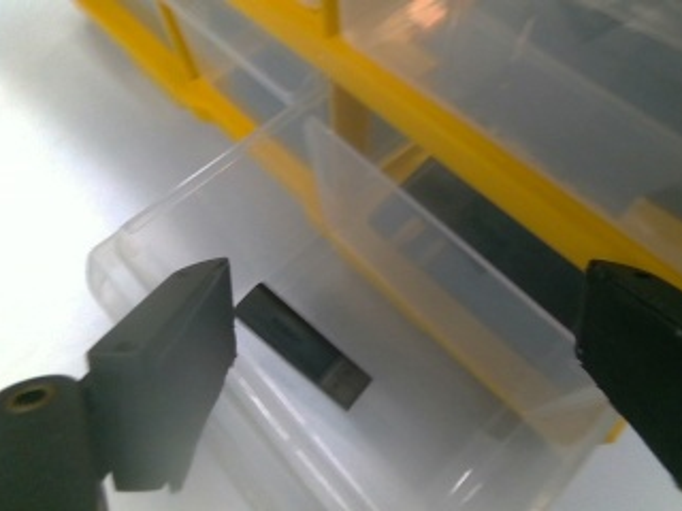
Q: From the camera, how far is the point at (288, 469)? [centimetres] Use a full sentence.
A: The depth of the point at (288, 469) is 19 cm.
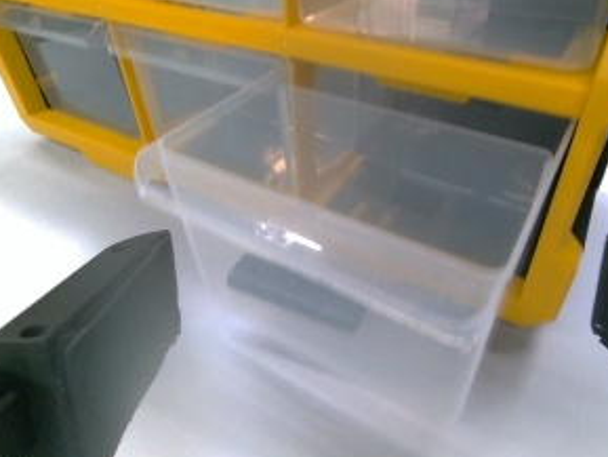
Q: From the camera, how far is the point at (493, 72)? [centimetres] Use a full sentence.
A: The depth of the point at (493, 72) is 15 cm.
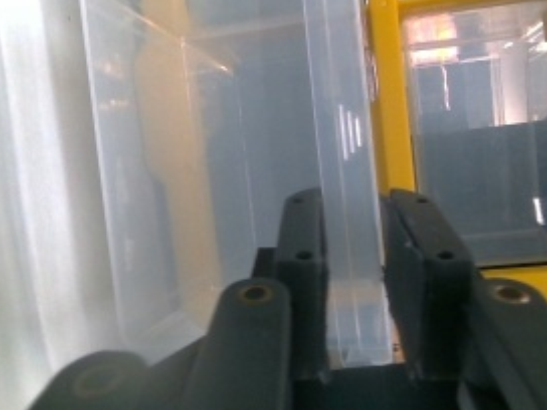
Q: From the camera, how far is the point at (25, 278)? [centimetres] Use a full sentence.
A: The depth of the point at (25, 278) is 13 cm.
